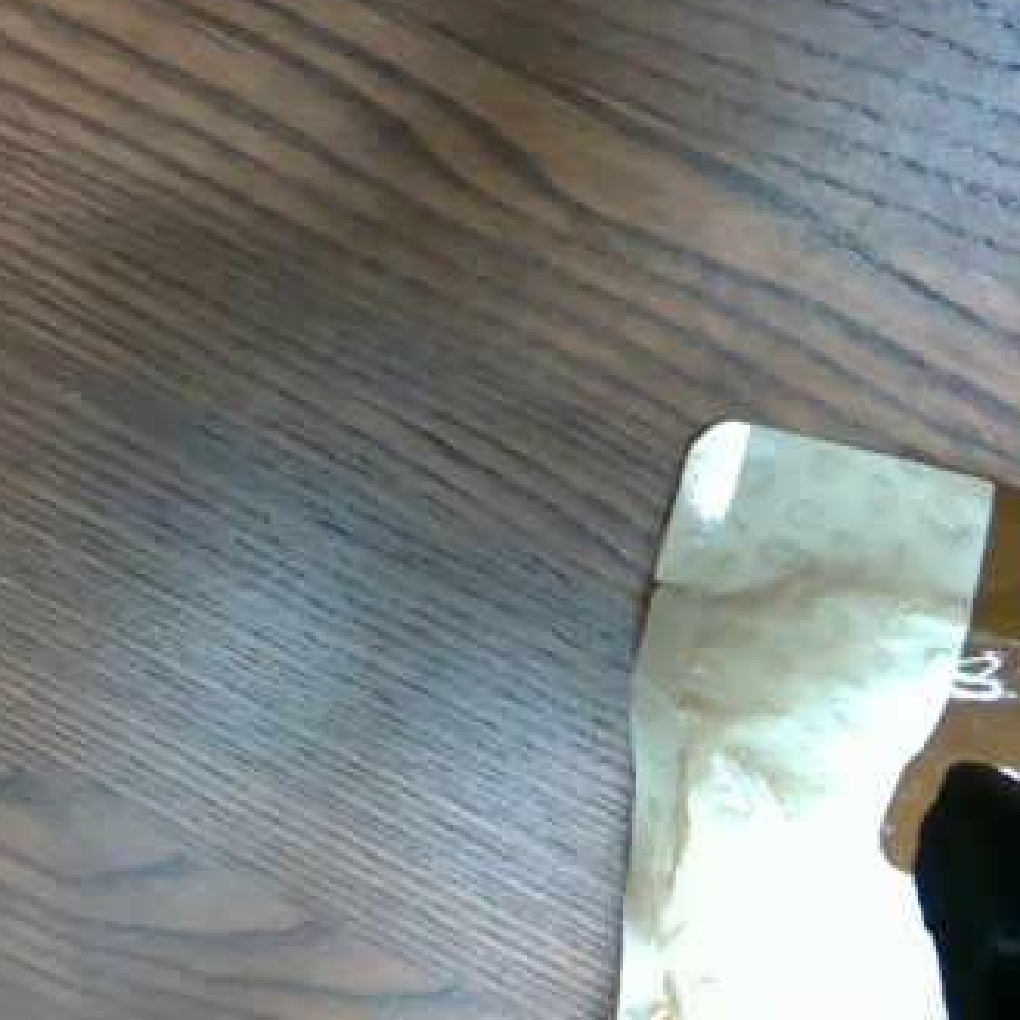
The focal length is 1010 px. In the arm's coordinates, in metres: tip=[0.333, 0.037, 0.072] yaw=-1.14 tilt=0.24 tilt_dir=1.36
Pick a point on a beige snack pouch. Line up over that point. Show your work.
Beige snack pouch: pixel (913, 621)
Where the gripper would land: (470, 516)
Error right in the picture: about 0.071 m
Error up in the picture: about -0.010 m
Picture right, in the arm's axes = (cos(yaw), sin(yaw)) = (cos(-1.14), sin(-1.14)) = (0.418, -0.909)
Picture up, in the arm's axes = (-sin(yaw), cos(yaw)) = (0.909, 0.418)
Move = error right * picture right + error up * picture up = 0.071 * (0.418, -0.909) + (-0.010) * (0.909, 0.418) = (0.021, -0.069) m
New position = tip + move = (0.333, 0.037) + (0.021, -0.069) = (0.354, -0.032) m
Distance to move = sqrt(0.021^2 + (-0.069)^2) = 0.072 m
Lined up already (within 0.02 m)? 0.072 >= 0.02, so no
